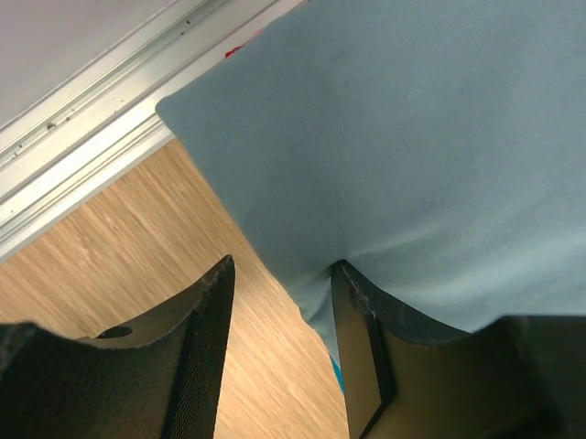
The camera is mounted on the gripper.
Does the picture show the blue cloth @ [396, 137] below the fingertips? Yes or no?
no
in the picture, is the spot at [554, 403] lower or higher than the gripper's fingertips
lower
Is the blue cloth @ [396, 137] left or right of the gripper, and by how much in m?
0.047 meters right
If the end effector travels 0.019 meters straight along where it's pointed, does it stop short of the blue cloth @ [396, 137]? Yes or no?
yes
